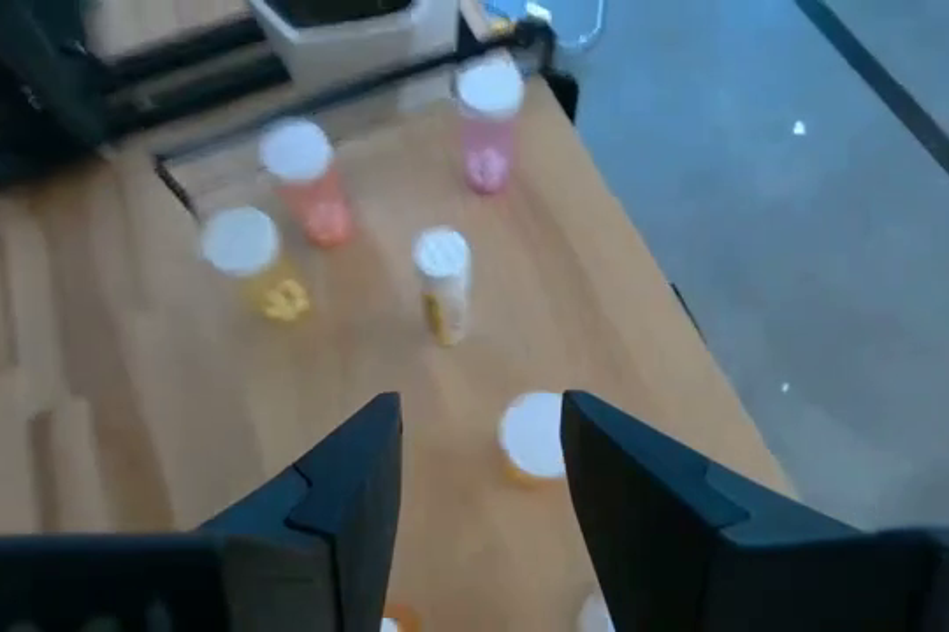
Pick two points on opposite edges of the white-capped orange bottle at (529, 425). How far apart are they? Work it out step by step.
Real size ~ 2.7 cm
Endpoints: (529, 393), (531, 481)
Size in the image = sqrt((531 - 529)**2 + (481 - 393)**2) = 88 px
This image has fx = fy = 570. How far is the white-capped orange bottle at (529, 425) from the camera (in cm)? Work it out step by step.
Distance from the camera = focal length * real size / size in the image = 570 * 2.7 / 88 = 17.5 cm
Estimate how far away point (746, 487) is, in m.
0.068
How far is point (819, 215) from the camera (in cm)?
139.9
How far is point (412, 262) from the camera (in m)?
0.271
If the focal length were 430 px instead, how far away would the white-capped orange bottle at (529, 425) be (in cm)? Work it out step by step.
Distance from the camera = focal length * real size / size in the image = 430 * 2.7 / 88 = 13.2 cm
